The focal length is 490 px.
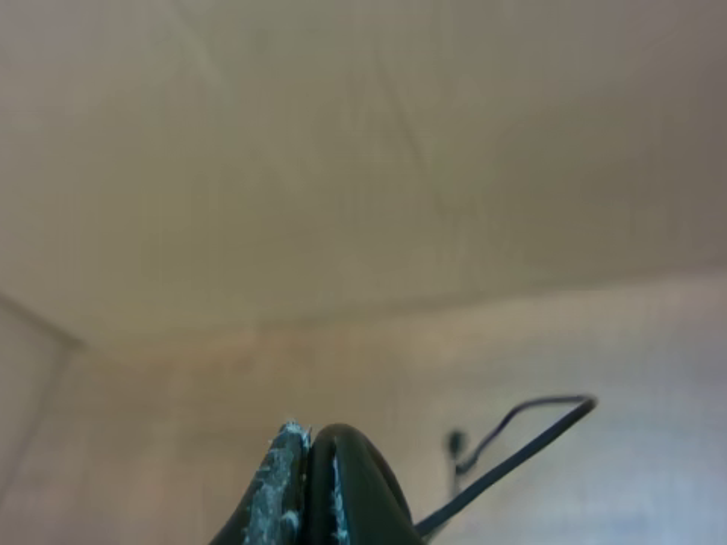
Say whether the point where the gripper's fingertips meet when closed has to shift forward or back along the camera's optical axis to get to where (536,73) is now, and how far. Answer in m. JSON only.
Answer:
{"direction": "forward", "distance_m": 0.299}

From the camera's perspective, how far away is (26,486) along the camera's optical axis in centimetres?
84.9

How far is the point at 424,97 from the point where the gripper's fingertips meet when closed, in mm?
379

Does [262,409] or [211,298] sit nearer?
[262,409]

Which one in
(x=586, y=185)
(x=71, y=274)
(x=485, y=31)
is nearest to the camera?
(x=485, y=31)

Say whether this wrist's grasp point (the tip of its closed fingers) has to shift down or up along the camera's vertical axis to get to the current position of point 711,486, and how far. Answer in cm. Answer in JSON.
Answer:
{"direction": "down", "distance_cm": 15.9}

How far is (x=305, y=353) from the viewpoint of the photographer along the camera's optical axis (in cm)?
74.5

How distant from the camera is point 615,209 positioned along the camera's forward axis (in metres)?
0.517

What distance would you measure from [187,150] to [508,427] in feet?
1.520

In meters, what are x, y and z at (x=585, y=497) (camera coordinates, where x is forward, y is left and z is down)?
(0.496, -0.217, 0.221)

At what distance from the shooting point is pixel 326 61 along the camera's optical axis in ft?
1.310

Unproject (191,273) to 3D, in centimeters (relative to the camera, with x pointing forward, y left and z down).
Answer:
(71.1, 25.5, 0.1)

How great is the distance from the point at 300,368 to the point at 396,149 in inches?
15.34

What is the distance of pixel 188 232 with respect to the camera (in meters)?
0.625

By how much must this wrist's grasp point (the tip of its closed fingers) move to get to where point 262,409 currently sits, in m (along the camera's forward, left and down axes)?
(0.626, 0.144, 0.169)

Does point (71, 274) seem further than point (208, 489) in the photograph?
Yes

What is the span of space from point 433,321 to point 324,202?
0.241m

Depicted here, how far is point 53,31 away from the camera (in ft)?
1.303

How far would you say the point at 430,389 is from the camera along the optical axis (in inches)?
24.66

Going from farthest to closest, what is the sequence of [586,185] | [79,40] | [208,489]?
[208,489] > [586,185] > [79,40]

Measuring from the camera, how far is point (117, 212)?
0.607 metres

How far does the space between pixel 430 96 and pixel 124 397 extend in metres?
0.766

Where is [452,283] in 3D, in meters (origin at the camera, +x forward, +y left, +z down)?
(0.658, -0.115, 0.015)

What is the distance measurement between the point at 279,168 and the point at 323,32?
163 mm

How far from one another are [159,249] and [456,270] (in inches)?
15.85

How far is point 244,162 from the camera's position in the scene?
0.507 metres

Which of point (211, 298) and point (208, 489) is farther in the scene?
point (211, 298)
